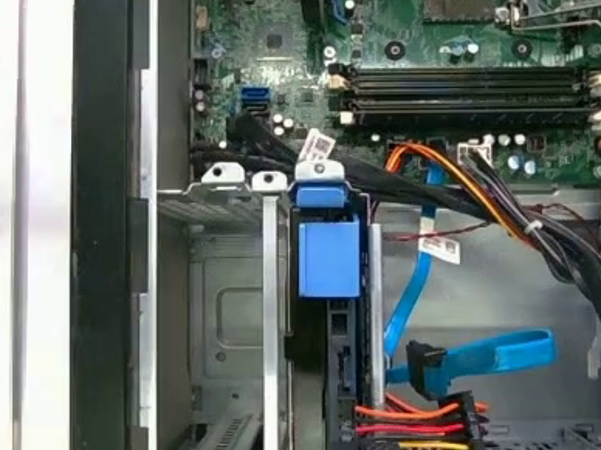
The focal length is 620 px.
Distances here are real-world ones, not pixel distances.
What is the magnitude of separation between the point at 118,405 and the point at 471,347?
0.373 ft

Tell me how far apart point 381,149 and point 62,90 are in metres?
0.203

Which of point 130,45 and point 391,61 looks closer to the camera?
point 130,45

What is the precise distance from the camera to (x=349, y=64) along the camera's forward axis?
0.359 m

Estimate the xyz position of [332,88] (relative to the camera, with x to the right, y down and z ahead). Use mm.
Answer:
(18, -76, 345)

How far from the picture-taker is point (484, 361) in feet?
0.591

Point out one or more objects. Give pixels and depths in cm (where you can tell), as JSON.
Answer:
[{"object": "blue data cable", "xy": [473, 359]}, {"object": "disk", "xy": [343, 375], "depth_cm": 21.8}]

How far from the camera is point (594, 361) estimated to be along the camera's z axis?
0.996 feet

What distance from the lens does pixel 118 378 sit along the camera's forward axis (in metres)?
0.199

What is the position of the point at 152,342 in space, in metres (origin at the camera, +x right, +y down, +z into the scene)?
(-0.049, 0.039, 0.206)

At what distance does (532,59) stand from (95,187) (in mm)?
270

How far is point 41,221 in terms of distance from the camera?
0.384 meters

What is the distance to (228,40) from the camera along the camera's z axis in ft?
1.202

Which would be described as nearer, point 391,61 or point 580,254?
point 580,254

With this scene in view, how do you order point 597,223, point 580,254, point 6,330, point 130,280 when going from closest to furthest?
1. point 130,280
2. point 580,254
3. point 597,223
4. point 6,330

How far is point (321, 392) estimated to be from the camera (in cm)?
21.7

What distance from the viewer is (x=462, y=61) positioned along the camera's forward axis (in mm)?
360

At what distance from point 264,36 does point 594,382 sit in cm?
28.5
